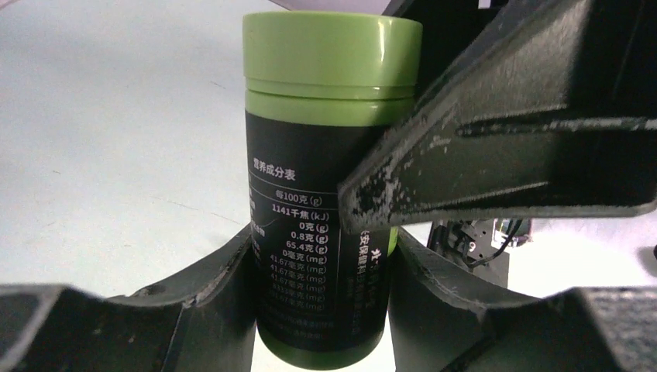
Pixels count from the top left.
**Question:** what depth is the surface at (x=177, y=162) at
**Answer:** 438 mm

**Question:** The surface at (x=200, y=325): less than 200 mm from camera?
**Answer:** Yes

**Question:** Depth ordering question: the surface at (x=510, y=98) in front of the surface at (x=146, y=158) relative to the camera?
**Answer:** Yes

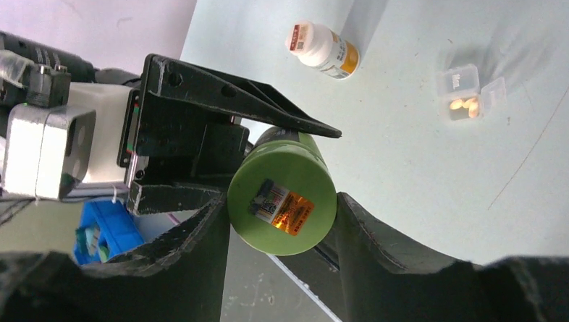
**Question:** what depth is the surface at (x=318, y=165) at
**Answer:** 130 mm

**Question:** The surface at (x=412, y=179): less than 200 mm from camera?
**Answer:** No

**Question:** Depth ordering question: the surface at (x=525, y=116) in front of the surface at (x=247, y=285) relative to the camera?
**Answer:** Yes

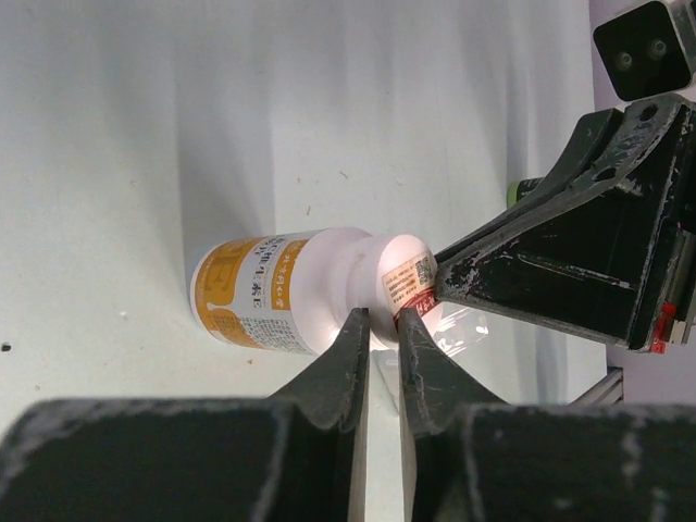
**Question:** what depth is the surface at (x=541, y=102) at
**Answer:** 521 mm

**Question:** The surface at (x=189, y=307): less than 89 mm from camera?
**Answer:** No

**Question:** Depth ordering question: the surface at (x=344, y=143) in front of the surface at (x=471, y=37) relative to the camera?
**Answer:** Yes

